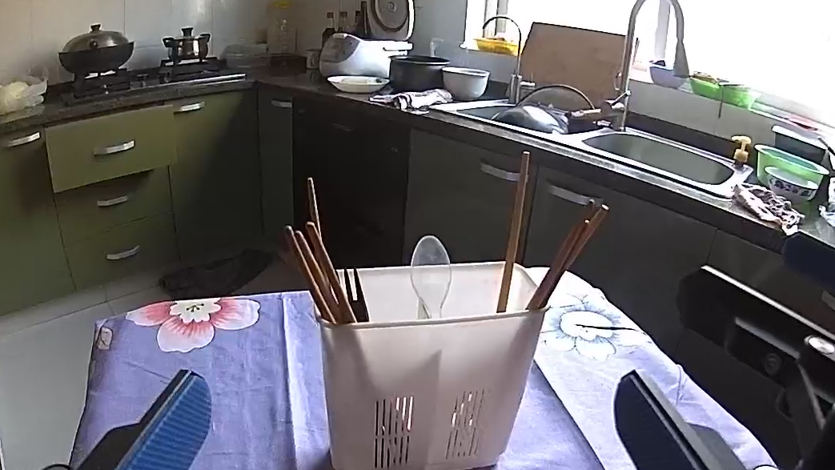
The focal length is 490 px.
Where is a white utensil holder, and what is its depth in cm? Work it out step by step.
Position in the image: (427, 395)
Endpoints: (324, 379), (532, 362)
Span in the image = sqrt((532 - 324)^2 + (379 - 362)^2) = 209 px
Real span: about 13.3 cm
Distance from the camera = focal length * real span / span in the image = 490 * 13.3 / 209 = 31.2 cm
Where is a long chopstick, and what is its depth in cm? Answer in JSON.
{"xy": [511, 243], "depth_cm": 33.3}
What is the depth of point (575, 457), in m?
0.365
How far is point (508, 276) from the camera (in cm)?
33.7
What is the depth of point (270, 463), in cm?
34.7
